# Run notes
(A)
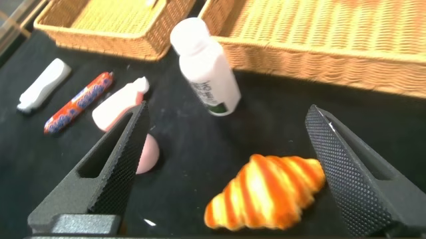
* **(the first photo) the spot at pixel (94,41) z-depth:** 0.48 m
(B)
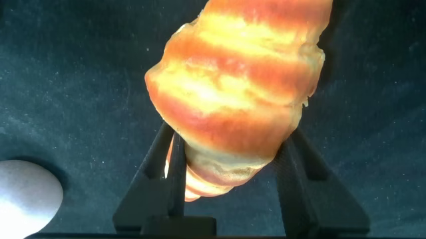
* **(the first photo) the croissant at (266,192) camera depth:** 0.23 m
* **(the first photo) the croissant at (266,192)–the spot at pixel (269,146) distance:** 0.08 m
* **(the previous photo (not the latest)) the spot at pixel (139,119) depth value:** 0.11 m
